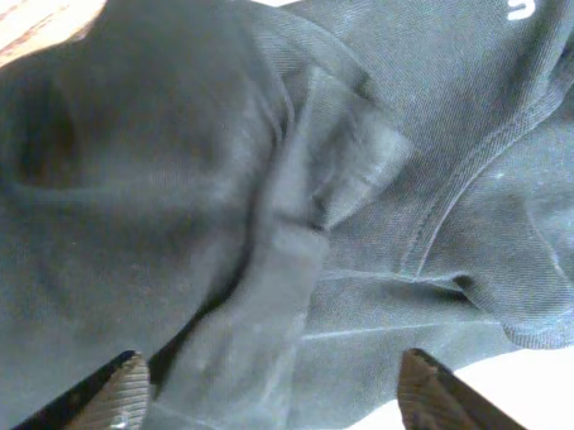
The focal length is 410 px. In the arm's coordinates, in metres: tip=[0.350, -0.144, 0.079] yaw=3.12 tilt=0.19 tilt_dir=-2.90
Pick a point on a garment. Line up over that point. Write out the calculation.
Garment: pixel (250, 190)
Going straight down, the gripper lands at: (237, 242)
Offset right in the image ≈ 0.007 m
Offset up in the image ≈ 0.019 m
Image right, in the arm's axes = (cos(yaw), sin(yaw)) = (cos(3.12), sin(3.12)) = (-1.000, 0.022)
Image up, in the arm's axes = (-sin(yaw), cos(yaw)) = (-0.022, -1.000)
Move = offset right · image right + offset up · image up = 0.007 · (-1.000, 0.022) + 0.019 · (-0.022, -1.000) = (-0.007, -0.019) m
Target = tip + move = (0.350, -0.144) + (-0.007, -0.019) = (0.343, -0.163) m
Distance to move = √((-0.007)² + (-0.019)²) = 0.02025 m
Already lined up (within 0.02 m)? 0.02025 ≥ 0.02, so no
